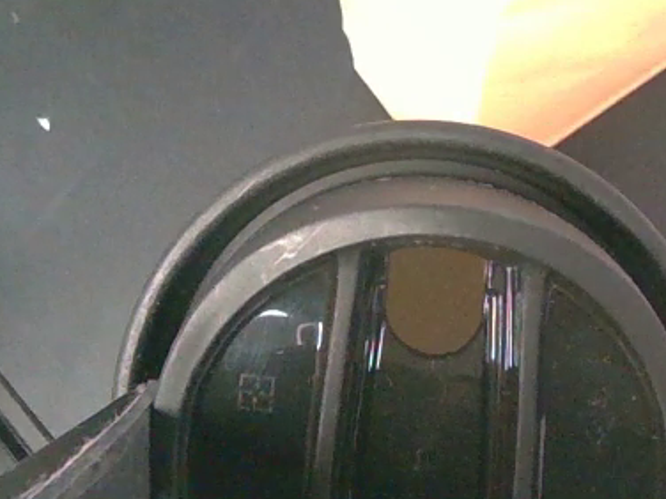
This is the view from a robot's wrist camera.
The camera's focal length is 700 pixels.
the depth at the point at (x=294, y=246)?
A. 17 centimetres B. 4 centimetres C. 9 centimetres
Answer:
C
Is the takeout coffee seen at (x=418, y=342) nearer the camera than the point at (x=32, y=414), or is it the reverse?
A. the point at (x=32, y=414) B. the takeout coffee seen at (x=418, y=342)
Answer:
B
So how far away from us is the point at (x=183, y=57) in this picture?
A. 44 centimetres B. 67 centimetres
Answer:
A
how about the point at (x=581, y=124), is it farther than 20 centimetres from the camera
A. No B. Yes
Answer:
B
As seen in the photo, which lies farther from the camera: the point at (x=470, y=253) or the point at (x=71, y=160)?
A. the point at (x=71, y=160) B. the point at (x=470, y=253)
Answer:
A
Give an estimate of the distance between the point at (x=581, y=124) and the takeout coffee seen at (x=418, y=342).
A. 15 centimetres B. 33 centimetres
Answer:
B
How far does the camera sit from the point at (x=229, y=170)?
A. 5 centimetres B. 10 centimetres C. 42 centimetres D. 20 centimetres
Answer:
C
What's the as-the-crow-flies distance from the point at (x=32, y=414) to the point at (x=183, y=57)?
A. 11 centimetres B. 23 centimetres
Answer:
B
